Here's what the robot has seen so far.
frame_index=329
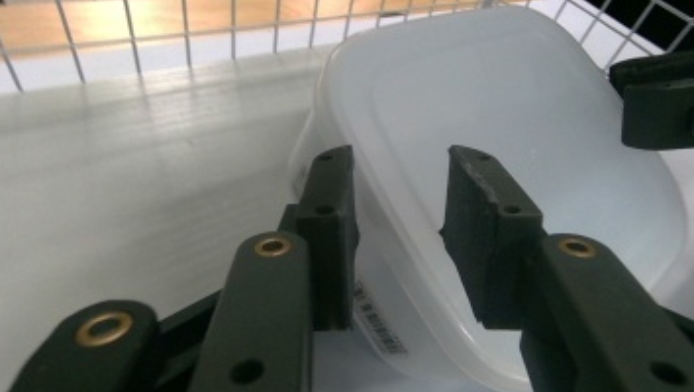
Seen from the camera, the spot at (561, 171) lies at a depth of 148 mm.
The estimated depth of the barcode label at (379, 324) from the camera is 143 mm.
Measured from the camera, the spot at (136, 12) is 321 mm away.
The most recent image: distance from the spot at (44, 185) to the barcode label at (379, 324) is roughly 139 mm
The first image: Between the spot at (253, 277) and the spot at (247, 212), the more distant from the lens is the spot at (247, 212).
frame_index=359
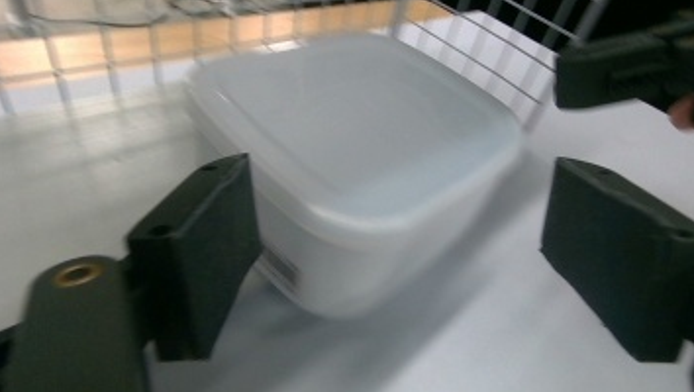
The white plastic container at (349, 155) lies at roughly 156 mm from the camera.
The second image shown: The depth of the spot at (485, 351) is 196 mm.
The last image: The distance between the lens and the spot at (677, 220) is 73 mm.
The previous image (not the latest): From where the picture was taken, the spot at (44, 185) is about 171 mm away.
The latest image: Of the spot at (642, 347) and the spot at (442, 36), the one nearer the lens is the spot at (642, 347).
